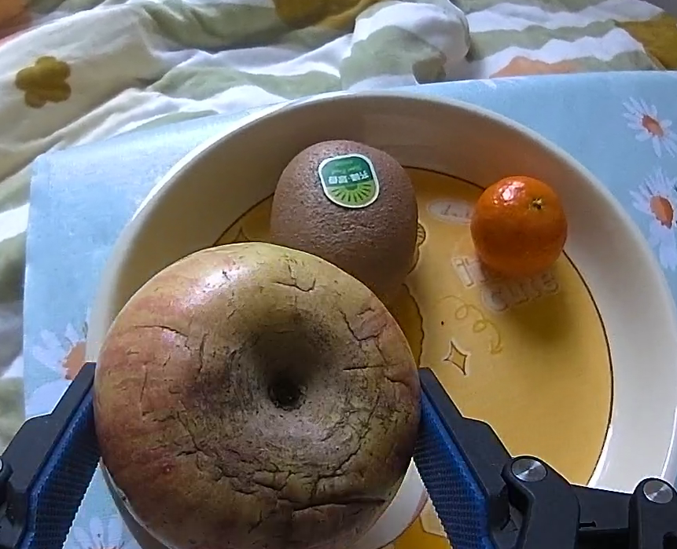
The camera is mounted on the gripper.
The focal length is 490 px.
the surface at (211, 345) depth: 0.080 meters
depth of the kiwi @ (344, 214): 0.145 meters
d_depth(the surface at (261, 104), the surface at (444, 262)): 0.253 meters
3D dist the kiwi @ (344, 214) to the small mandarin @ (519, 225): 0.063 meters
